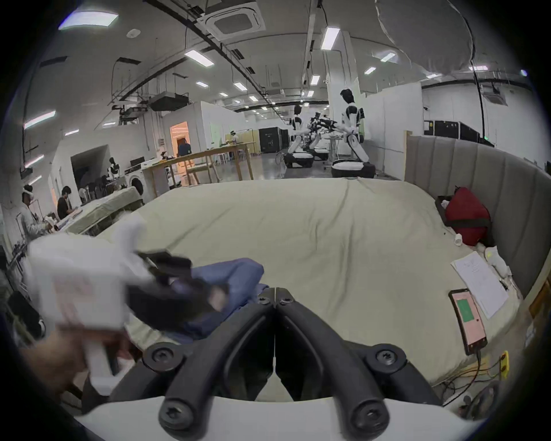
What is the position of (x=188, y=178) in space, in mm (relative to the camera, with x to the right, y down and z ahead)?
(-1828, -886, 3047)

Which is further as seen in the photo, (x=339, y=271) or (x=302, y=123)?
(x=302, y=123)

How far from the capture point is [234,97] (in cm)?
659.5

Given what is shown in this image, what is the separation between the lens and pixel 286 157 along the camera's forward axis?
11.936 ft

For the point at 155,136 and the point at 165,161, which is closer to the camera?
the point at 165,161

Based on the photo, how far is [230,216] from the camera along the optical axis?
25.02 inches

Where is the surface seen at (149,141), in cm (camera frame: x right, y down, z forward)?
(-594.1, -373.1, 553.5)

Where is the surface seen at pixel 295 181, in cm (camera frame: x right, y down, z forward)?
(12.9, -26.4, 105.2)

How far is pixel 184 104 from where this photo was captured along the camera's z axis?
17.318ft

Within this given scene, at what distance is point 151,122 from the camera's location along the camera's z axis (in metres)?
5.103

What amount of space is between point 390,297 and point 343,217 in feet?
1.124

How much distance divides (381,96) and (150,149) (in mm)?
8788

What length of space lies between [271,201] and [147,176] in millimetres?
2565

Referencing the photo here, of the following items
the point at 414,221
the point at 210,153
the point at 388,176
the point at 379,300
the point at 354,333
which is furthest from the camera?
the point at 388,176

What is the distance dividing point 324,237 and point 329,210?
0.187m

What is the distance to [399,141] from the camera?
80.22 inches

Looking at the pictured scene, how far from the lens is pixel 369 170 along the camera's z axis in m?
2.112

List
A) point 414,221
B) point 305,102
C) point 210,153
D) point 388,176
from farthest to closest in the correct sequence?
1. point 305,102
2. point 388,176
3. point 210,153
4. point 414,221

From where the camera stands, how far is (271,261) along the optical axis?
390mm

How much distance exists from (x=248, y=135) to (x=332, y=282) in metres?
8.184

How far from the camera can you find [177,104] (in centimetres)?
492.5

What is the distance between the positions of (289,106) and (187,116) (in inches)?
194.11

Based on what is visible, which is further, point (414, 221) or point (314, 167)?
point (314, 167)
